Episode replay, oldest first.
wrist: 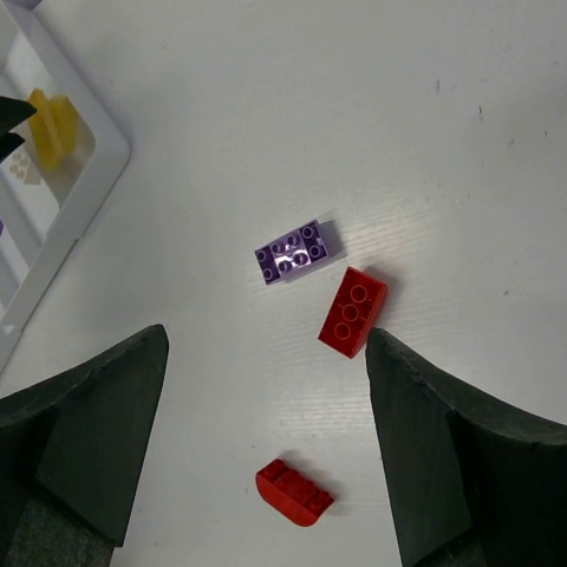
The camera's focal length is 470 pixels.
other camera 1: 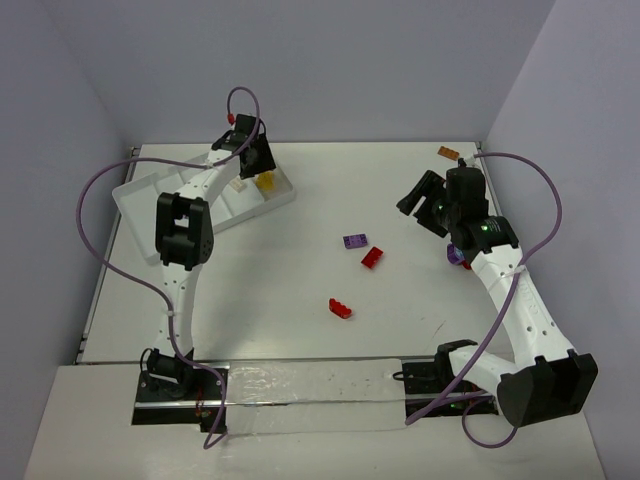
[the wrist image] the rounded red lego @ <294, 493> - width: 4 centimeters
